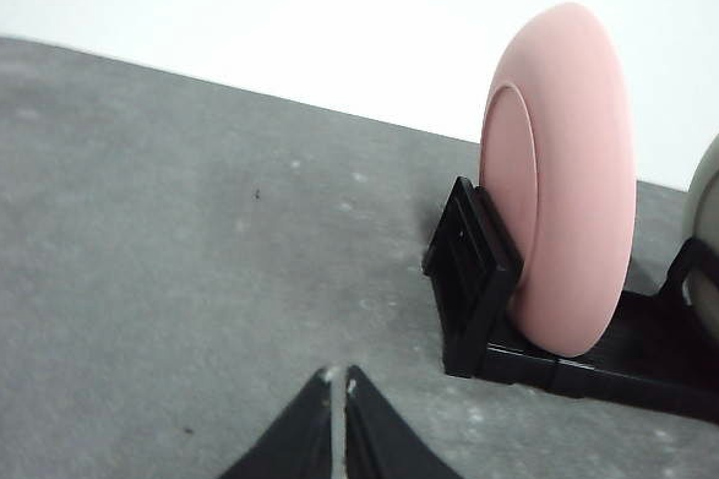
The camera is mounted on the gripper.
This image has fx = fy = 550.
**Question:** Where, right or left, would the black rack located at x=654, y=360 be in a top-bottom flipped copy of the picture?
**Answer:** Right.

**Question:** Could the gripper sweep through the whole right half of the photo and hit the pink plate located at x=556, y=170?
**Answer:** Yes.

